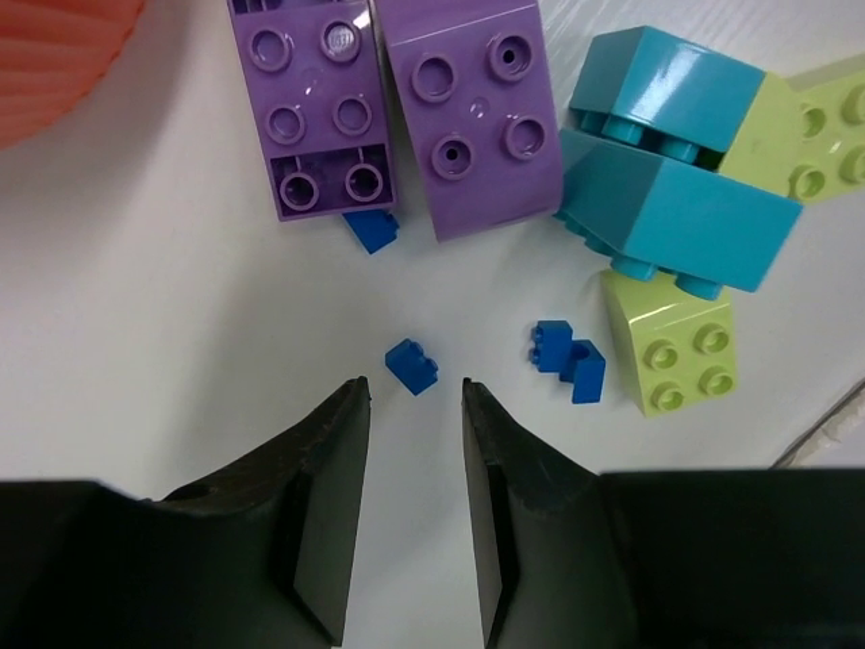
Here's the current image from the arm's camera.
If a line-scan sensor read this frame column by column starting from the right edge, which would it capture first, the long purple brick at [307, 50] or the yellow-green brick at [673, 341]?

The yellow-green brick

If you walked around to the far side and faced the camera, would the yellow-green brick at [673, 341] be on your left or right relative to the long purple brick at [307, 50]?

Left

Suppose the image is rotated 180 degrees. Which of the yellow-green brick at [673, 341] or the teal brick at [646, 77] would end up nearer the top edge?

The yellow-green brick

If the arm jogs its gripper a bit to the left in the camera image, does that move it toward or away from the teal brick at [646, 77]?

Away from

